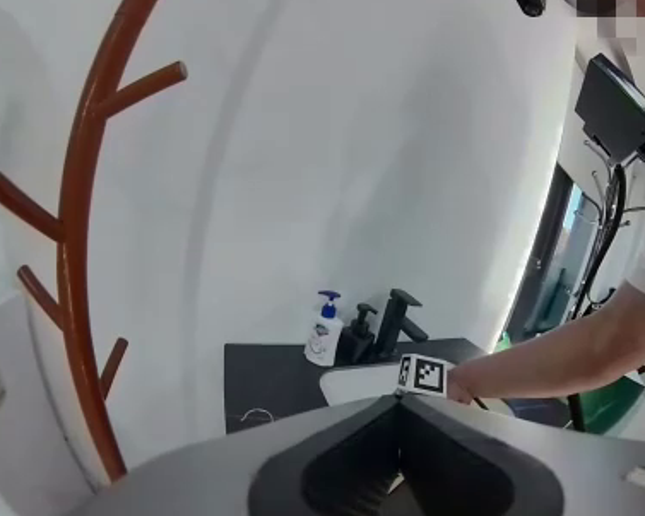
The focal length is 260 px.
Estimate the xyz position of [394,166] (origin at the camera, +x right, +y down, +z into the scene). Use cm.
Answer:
(16.4, -22.4, 59.0)

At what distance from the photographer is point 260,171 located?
0.518m

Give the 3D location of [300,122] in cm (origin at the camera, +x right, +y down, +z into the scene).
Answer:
(-5.5, -27.5, 51.0)

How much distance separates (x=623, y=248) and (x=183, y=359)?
143.77 inches

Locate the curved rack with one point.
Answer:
[81, 181]

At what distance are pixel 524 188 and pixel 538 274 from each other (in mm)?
1018

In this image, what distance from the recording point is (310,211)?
56.6cm

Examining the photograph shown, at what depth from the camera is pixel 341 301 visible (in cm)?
64.2

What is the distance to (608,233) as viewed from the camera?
0.605 m

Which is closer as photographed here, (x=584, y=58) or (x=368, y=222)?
(x=368, y=222)

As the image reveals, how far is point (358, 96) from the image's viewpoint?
1.716 ft

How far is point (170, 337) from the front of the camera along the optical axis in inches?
21.35

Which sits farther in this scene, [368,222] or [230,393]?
[368,222]

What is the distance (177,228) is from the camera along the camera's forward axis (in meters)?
0.500

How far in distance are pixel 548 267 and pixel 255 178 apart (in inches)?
72.82

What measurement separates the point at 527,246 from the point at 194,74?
3.912ft

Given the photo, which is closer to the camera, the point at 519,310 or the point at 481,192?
the point at 481,192

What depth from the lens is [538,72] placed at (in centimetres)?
63.0
